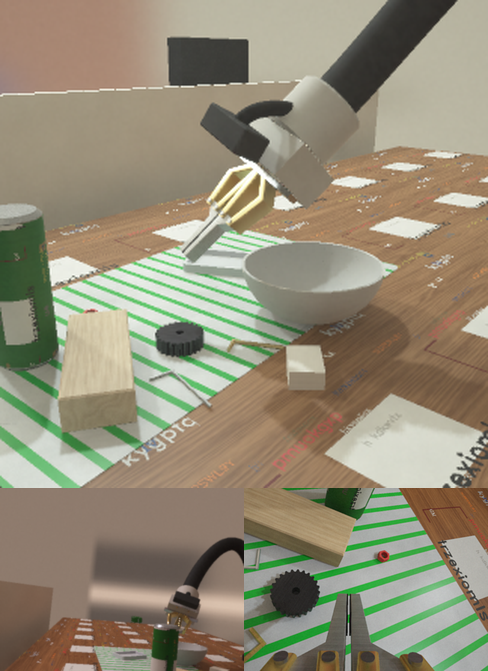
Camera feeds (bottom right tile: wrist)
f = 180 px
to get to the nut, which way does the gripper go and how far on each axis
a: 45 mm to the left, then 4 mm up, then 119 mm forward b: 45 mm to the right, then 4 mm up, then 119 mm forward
b

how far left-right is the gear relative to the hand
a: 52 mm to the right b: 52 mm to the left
b

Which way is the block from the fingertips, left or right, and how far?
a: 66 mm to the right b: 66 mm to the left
b

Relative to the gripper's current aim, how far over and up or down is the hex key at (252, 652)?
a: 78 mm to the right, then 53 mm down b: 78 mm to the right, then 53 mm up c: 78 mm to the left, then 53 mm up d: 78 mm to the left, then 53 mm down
d

